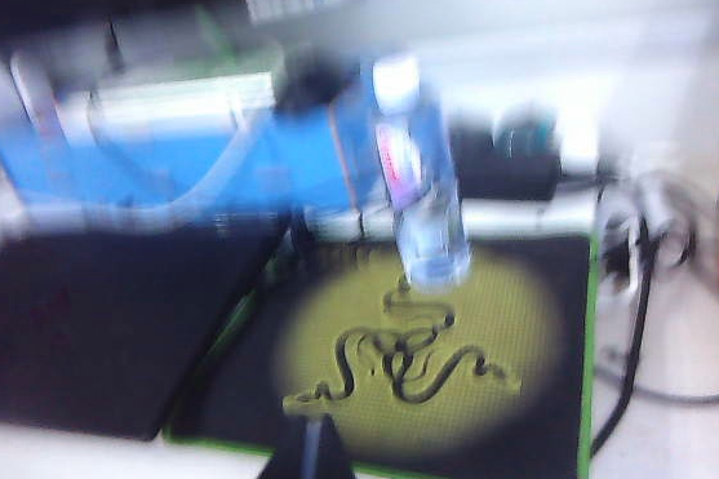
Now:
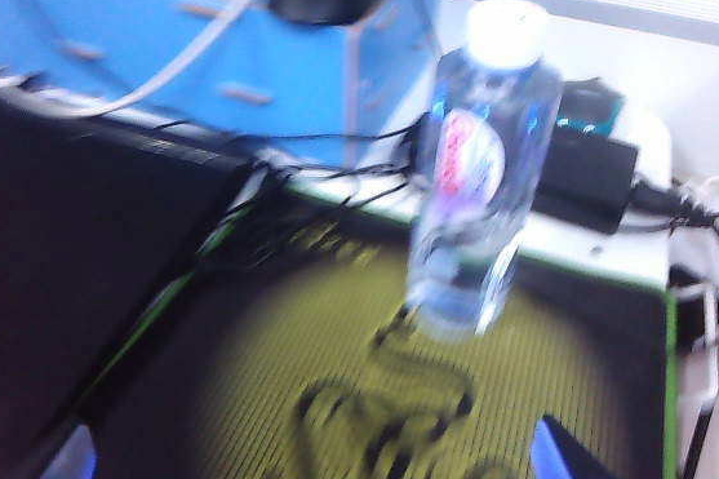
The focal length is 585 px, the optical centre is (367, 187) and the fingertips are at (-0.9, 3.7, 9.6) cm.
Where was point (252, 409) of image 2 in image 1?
[307, 354]
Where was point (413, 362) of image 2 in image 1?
[410, 306]
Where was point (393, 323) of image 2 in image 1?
[394, 288]
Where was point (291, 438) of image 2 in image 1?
[333, 363]
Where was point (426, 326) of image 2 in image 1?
[418, 285]
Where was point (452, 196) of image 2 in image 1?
[398, 185]
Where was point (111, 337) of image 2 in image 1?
[207, 334]
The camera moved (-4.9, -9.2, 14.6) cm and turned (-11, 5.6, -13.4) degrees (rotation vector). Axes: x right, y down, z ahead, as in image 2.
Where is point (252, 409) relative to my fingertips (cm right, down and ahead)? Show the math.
Same point in image 1: (307, 354)
Lens distortion: small
Corrected for the turn = (307, 354) rotated by (11, -5.6, 13.4) degrees = (228, 216)
Parallax in y = 216 − 409 = -193 px
Pixels from centre = 216 − 187 = 29 px
Depth = (focal length × move down − pixels from centre × move ahead) / parallax = (585 × (-9.2) − 29 × 14.6) / (-193) = (-5382 − 423.4) / (-193) = -5805.4 / (-193) = 30.1 cm
Right of the camera = (x − centre x) × depth / focal length = (252 − 367) × 30.1 / 585 = -5.9 cm
Down from the camera = (y − centre y) × depth / focal length = (409 − 187) × 30.1 / 585 = 11.4 cm
Offset = (right, down, depth) − fingertips = (-5.9, 11.4, 30.1) − (-0.9, 3.7, 9.6) = (-5.0, 7.7, 20.5) cm
Would closing now pinch that exact spot? no
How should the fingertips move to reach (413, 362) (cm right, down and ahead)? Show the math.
Same point in image 1: (410, 306)
Lens distortion: small
Corrected for the turn = (410, 306) rotated by (11, -5.6, 13.4) degrees = (338, 193)
Parallax in y = 193 − 362 = -169 px
Pixels from centre = 193 − 187 = 6 px
Depth = (focal length × move down − pixels from centre × move ahead) / parallax = (585 × (-9.2) − 6 × 14.6) / (-169) = (-5382 − 87.6) / (-169) = -5469.6 / (-169) = 32.4 cm
Right of the camera = (x − centre x) × depth / focal length = (413 − 367) × 32.4 / 585 = 2.5 cm
Down from the camera = (y − centre y) × depth / focal length = (362 − 187) × 32.4 / 585 = 9.7 cm
Offset = (right, down, depth) − fingertips = (2.5, 9.7, 32.4) − (-0.9, 3.7, 9.6) = (3.4, 6.0, 22.8) cm
Would closing now pinch that exact spot? no
